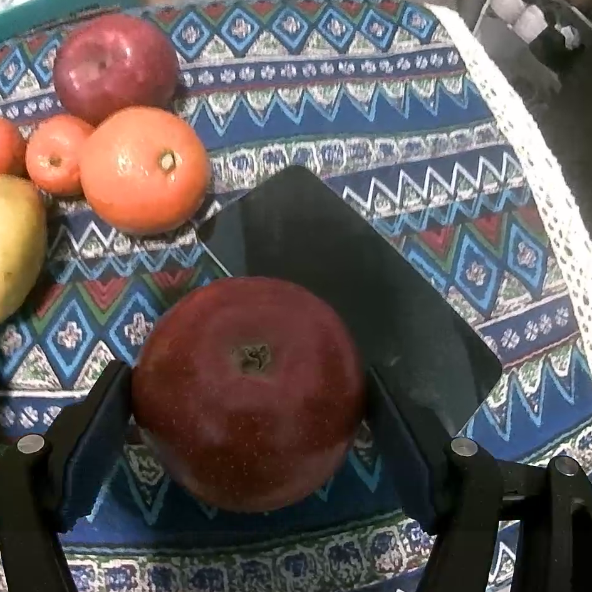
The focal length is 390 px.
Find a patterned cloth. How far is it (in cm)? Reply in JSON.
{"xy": [363, 92], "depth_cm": 23.3}
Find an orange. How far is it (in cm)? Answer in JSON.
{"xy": [143, 165], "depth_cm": 15.7}
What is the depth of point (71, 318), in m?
0.18
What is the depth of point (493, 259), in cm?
18.2
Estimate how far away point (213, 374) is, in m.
0.09
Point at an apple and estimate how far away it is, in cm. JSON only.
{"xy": [115, 64], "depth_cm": 17.4}
